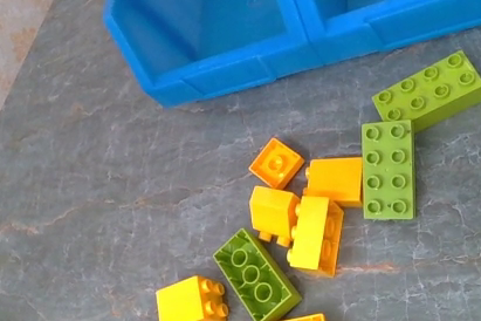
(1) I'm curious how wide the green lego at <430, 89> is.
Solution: I'd say 1.4 inches.
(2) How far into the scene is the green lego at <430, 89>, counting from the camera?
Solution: Roughly 11.8 inches.
